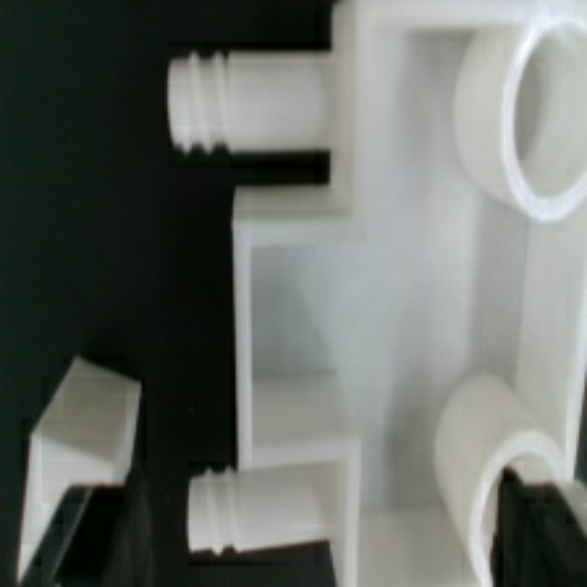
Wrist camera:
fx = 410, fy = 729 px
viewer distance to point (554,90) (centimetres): 13
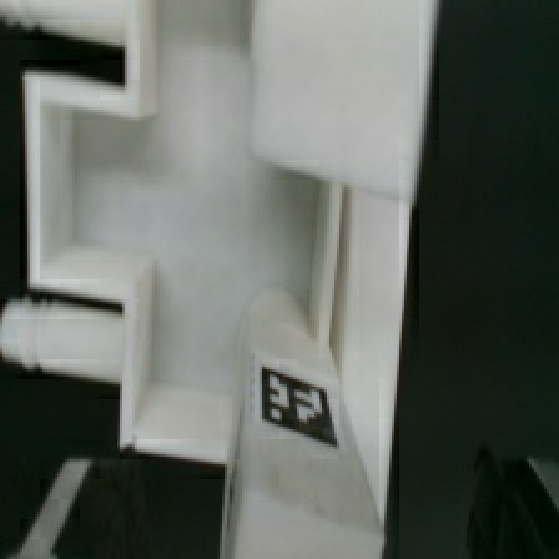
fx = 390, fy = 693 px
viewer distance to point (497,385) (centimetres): 18
